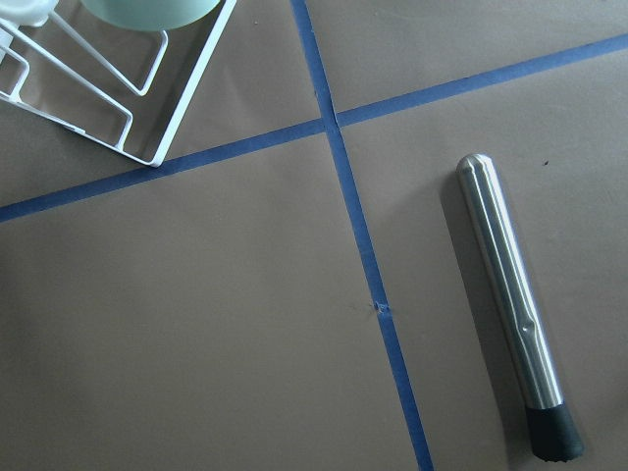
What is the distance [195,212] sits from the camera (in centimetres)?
31.4

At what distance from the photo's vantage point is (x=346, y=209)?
315 millimetres

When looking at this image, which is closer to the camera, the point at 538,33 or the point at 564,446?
the point at 564,446

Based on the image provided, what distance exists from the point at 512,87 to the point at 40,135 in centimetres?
32.6

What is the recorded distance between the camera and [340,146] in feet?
1.031

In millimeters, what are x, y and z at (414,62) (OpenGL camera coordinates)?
(69, 121, -313)

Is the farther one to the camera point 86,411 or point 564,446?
point 86,411

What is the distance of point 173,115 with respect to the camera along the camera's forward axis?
1.017ft

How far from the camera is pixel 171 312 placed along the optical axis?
315mm

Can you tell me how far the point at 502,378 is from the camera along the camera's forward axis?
1.041 ft

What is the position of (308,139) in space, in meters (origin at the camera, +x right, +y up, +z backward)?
(-0.004, 0.068, -0.314)

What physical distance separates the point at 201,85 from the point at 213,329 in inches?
6.59

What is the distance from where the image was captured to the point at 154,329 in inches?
12.39

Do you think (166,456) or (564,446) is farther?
(166,456)

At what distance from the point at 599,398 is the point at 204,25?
0.376m

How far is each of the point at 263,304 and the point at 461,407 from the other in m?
0.155

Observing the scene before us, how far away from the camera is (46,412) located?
1.031 feet

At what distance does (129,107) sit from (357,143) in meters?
0.158

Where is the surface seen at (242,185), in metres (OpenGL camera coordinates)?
(-0.049, 0.036, -0.314)

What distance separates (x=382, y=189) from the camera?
31.5 centimetres

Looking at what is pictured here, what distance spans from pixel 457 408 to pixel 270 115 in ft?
0.791
